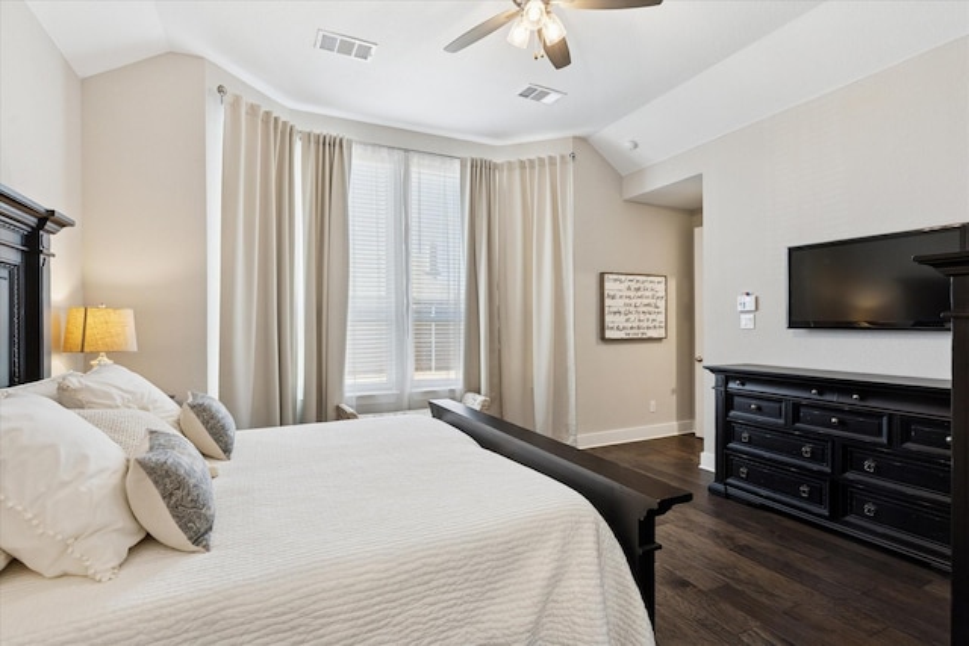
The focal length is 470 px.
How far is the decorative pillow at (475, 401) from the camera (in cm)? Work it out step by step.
Opposite edges: (462, 397), (490, 405)
Real size ≈ 24.2 cm
Size in the image = √((490 - 462)² + (405 - 397)²) = 29 px
Depth = focal length × real size / size in the image = 470 × 24.2 / 29 = 392.2 cm
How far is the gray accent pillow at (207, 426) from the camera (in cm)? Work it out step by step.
Opposite edges: (207, 394), (208, 457)
Real size ≈ 25.2 cm
Size in the image = √((208 - 207)² + (457 - 394)²) = 63 px
Depth = focal length × real size / size in the image = 470 × 25.2 / 63 = 188.0 cm
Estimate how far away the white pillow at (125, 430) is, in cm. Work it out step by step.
Opposite edges: (73, 409), (178, 433)
Real size ≈ 34.2 cm
Size in the image = √((178 - 73)² + (433 - 409)²) = 108 px
Depth = focal length × real size / size in the image = 470 × 34.2 / 108 = 148.8 cm
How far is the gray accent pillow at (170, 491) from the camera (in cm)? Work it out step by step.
Opposite edges: (171, 431), (171, 548)
Real size ≈ 28.2 cm
Size in the image = 548 - 431 = 117 px
Depth = focal length × real size / size in the image = 470 × 28.2 / 117 = 113.3 cm
